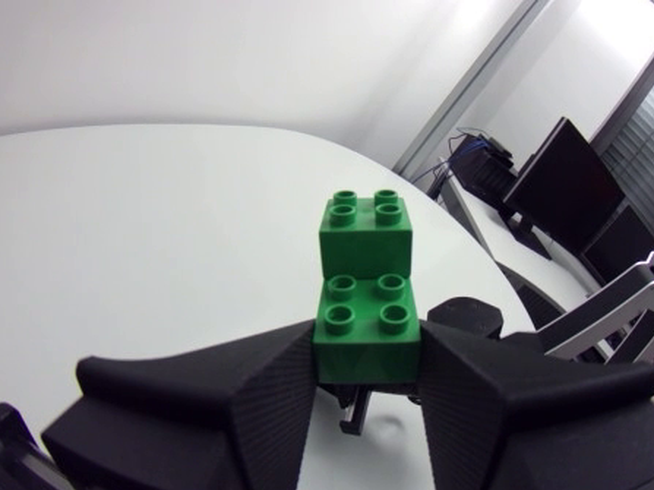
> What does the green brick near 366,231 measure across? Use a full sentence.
The breadth of the green brick near 366,231 is about 32 millimeters.
